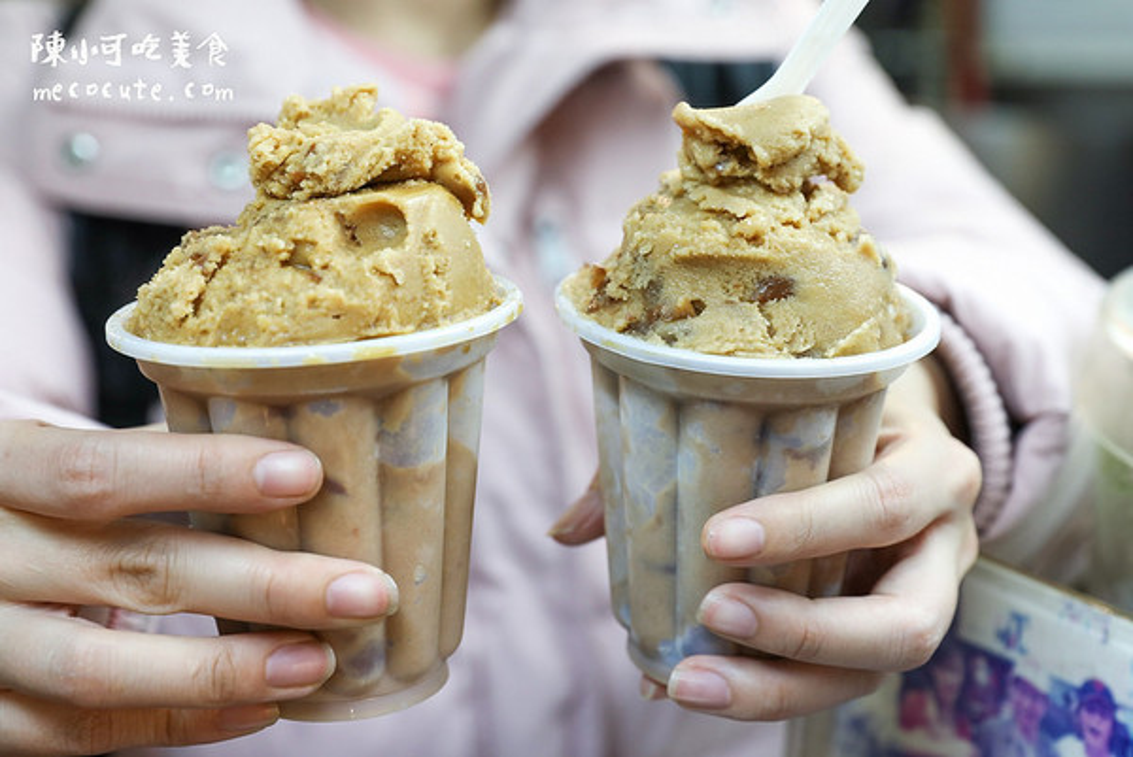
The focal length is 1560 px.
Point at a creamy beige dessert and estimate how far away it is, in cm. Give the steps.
Pixel: (333, 235)
Opposite edges: (129, 325), (476, 174)
Size in pixels = √((476 - 129)² + (325 - 174)²) = 378 px
Real size ≈ 8.2 cm
Depth = focal length × real size / size in pixels = 1560 × 8.2 / 378 = 33.8 cm
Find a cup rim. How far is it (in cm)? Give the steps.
Pixel: (314, 352)
Opposite edges: (114, 348), (522, 310)
Size in pixels = √((522 - 114)² + (348 - 310)²) = 410 px
Real size ≈ 8.4 cm
Depth = focal length × real size / size in pixels = 1560 × 8.4 / 410 = 32.0 cm
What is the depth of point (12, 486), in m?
0.326
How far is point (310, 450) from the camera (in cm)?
32.8
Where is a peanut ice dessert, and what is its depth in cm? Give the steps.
Pixel: (733, 357)
Opposite edges: (659, 680), (795, 97)
Size in pixels = √((795 - 659)² + (680 - 97)²) = 599 px
Real size ≈ 13.4 cm
Depth = focal length × real size / size in pixels = 1560 × 13.4 / 599 = 34.9 cm
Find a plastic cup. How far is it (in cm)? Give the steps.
Pixel: (367, 478)
Opposite edges: (303, 346), (439, 689)
Size in pixels = √((439 - 303)² + (689 - 346)²) = 369 px
Real size ≈ 8.0 cm
Depth = focal length × real size / size in pixels = 1560 × 8.0 / 369 = 33.8 cm
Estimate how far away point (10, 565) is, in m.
0.331
